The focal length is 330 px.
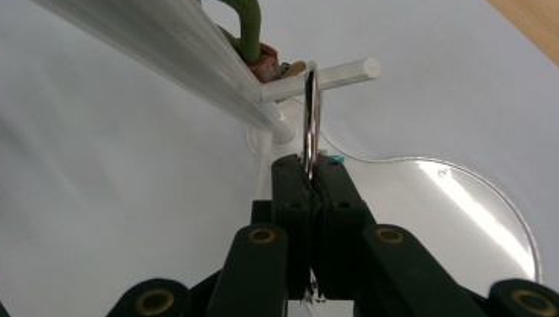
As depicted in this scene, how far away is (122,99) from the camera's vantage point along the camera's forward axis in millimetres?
304

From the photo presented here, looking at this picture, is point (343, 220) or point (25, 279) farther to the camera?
point (25, 279)

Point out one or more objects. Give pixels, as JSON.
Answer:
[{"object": "metal ring", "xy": [309, 118]}]

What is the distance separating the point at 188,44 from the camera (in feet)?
0.28

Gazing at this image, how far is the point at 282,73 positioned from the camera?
5.86 inches

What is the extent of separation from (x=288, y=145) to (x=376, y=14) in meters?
0.13

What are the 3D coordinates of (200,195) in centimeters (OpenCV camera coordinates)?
(-6.9, 3.3, 28.8)

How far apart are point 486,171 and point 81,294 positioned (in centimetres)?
36.6

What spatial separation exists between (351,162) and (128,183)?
19.9 cm

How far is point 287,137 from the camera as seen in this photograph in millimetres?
252

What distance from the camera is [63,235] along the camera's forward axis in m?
0.31

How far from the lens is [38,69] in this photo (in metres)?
0.32

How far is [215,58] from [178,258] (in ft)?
0.77

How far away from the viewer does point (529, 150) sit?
0.24m

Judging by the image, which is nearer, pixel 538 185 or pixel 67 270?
pixel 538 185

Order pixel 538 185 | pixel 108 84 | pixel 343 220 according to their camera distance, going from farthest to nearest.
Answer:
pixel 108 84 → pixel 538 185 → pixel 343 220

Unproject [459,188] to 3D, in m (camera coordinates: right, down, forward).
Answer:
(0.132, 0.022, 0.243)

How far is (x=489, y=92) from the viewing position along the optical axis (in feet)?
0.82
